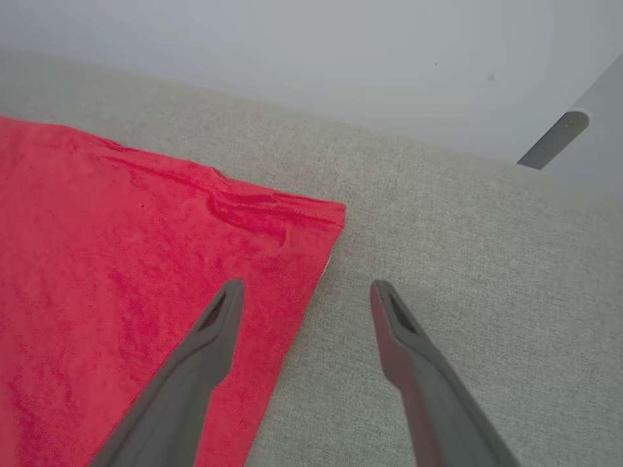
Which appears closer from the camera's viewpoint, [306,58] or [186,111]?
[186,111]

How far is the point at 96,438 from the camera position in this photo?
151mm

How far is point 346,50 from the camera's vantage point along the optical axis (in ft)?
1.31

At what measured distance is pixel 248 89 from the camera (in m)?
0.49

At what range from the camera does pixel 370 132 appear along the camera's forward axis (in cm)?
27.8

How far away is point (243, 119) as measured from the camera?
0.28 m

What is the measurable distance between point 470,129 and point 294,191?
32.6cm

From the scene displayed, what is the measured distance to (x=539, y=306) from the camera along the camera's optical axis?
8.03 inches

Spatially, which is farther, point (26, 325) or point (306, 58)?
point (306, 58)

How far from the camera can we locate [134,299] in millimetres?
190

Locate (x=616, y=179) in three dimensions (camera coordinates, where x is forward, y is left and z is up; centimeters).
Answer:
(50.8, -48.5, 8.6)

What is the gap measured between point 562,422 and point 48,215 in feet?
1.15

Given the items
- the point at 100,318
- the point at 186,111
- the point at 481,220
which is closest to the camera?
the point at 100,318

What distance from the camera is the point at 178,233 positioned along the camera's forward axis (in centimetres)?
21.1

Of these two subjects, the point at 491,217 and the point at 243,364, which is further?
the point at 491,217

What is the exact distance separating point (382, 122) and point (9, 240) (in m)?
0.44

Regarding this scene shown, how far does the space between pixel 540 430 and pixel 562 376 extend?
0.118 feet

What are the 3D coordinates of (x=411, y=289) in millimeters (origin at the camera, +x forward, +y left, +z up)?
(204, -64, -36)

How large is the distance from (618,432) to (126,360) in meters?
0.29

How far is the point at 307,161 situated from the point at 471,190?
0.417 feet

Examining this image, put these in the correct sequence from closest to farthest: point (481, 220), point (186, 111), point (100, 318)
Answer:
point (100, 318)
point (481, 220)
point (186, 111)

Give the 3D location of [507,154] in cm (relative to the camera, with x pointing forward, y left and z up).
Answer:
(46.5, -27.7, 11.2)

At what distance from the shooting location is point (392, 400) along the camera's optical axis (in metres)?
0.17
